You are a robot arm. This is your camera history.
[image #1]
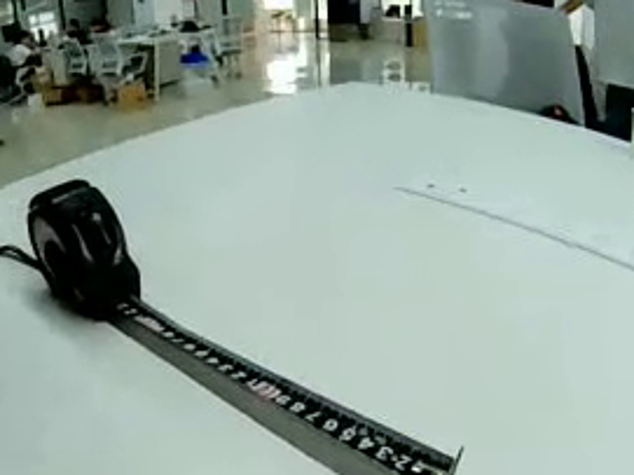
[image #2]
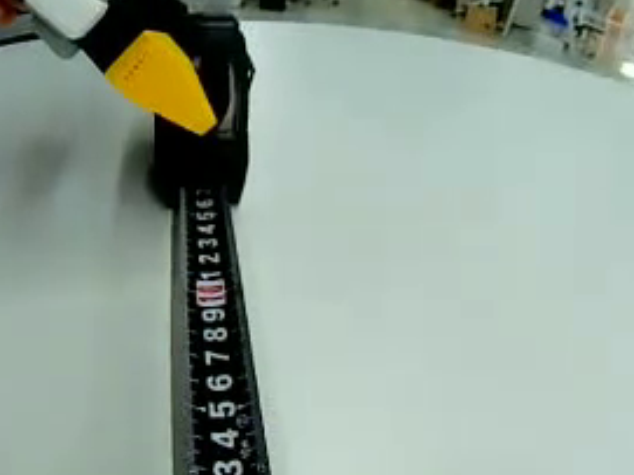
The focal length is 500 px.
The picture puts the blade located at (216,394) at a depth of 0.138 m.
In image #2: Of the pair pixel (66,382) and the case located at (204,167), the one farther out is the case located at (204,167).
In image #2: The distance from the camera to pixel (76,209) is 0.232 m.
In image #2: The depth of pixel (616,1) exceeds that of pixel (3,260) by 3.992 m.
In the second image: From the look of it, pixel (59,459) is 0.129 m from the camera.
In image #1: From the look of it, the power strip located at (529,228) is 0.432 m from the camera.
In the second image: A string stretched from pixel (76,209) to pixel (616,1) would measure 5.831 m.
